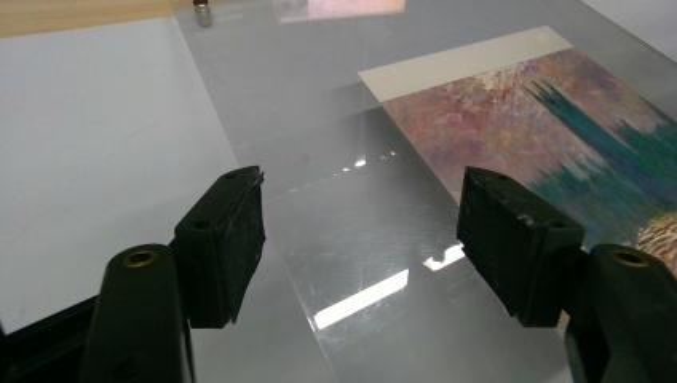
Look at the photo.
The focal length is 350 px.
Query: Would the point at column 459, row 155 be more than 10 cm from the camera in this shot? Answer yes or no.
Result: yes
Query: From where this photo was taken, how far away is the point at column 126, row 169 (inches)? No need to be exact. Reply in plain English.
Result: The z-distance from the camera to the point at column 126, row 169 is 6 in.
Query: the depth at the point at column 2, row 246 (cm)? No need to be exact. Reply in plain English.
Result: The point at column 2, row 246 sits 13 cm from the camera.
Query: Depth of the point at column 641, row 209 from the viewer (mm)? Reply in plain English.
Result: Along the camera's viewing axis, the point at column 641, row 209 is 135 mm out.
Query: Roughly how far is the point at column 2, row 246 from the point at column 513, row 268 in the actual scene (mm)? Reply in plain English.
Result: The point at column 2, row 246 and the point at column 513, row 268 are 176 mm apart.
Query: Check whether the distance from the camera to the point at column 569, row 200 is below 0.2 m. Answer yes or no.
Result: yes
